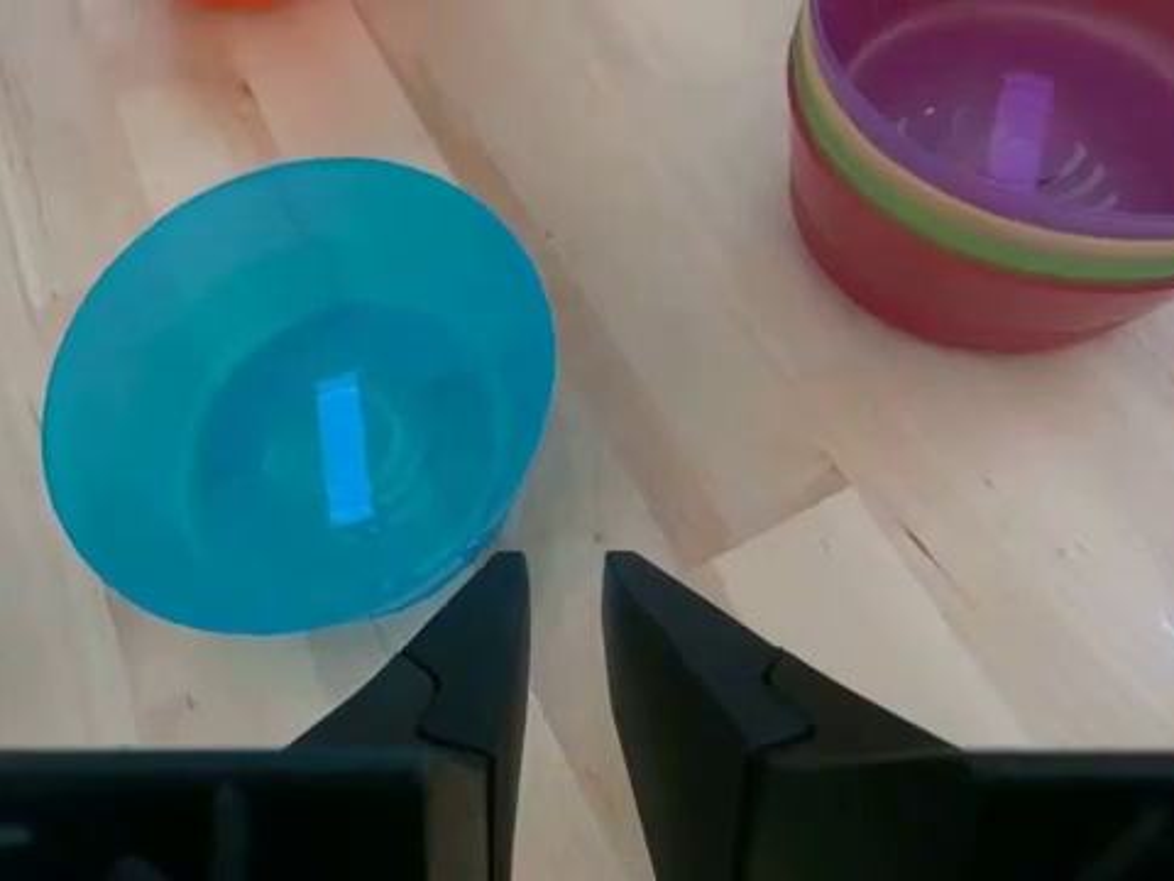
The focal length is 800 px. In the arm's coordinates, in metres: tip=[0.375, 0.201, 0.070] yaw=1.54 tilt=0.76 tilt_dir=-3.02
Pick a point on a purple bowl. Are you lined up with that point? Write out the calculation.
Purple bowl: pixel (1035, 111)
Spot straight below the gripper: (597, 664)
Error right in the image ≈ 0.130 m
Error up in the image ≈ 0.148 m
Image right, in the arm's axes = (cos(yaw), sin(yaw)) = (cos(1.54), sin(1.54)) = (0.031, 1.000)
Image up, in the arm's axes = (-sin(yaw), cos(yaw)) = (-1.000, 0.031)
Move = error right * image right + error up * image up = 0.130 * (0.031, 1.000) + 0.148 * (-1.000, 0.031) = (-0.144, 0.135) m
New position = tip + move = (0.375, 0.201) + (-0.144, 0.135) = (0.231, 0.336) m
Length of the move = sqrt((-0.144)^2 + 0.135^2) = 0.197 m
Lined up (within 0.02 m)? 0.197 >= 0.02, so no
